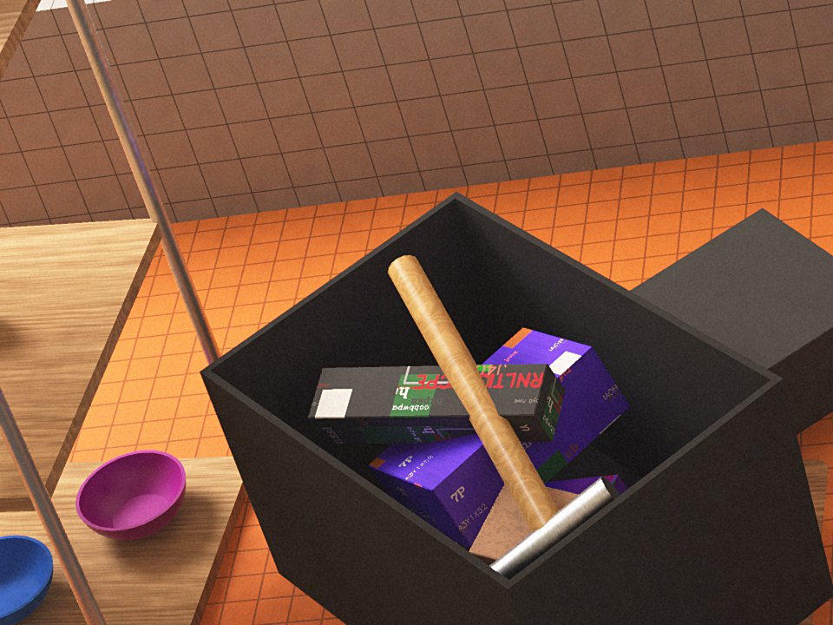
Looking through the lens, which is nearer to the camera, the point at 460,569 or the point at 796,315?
the point at 460,569

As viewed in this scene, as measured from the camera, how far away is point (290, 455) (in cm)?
235.1

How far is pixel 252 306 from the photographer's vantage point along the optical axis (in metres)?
2.825

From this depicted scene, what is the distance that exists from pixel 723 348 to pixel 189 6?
28.58 inches

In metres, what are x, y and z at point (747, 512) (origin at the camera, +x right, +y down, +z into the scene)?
(0.238, 0.144, 2.268)

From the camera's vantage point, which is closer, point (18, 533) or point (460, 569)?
point (460, 569)

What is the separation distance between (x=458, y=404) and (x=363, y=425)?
8.5 cm

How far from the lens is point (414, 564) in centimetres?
226.8

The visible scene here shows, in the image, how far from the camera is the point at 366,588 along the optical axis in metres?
2.387

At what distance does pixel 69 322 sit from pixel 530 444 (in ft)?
1.200

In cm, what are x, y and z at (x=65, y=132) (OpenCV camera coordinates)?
(-32.2, -16.5, 289.8)

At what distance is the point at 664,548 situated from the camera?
222.6 centimetres

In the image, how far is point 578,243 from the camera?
9.105 ft

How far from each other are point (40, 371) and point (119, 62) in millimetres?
536

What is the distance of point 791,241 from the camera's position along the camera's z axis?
2574mm

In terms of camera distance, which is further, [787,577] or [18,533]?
[18,533]

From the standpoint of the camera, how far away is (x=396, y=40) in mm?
2783
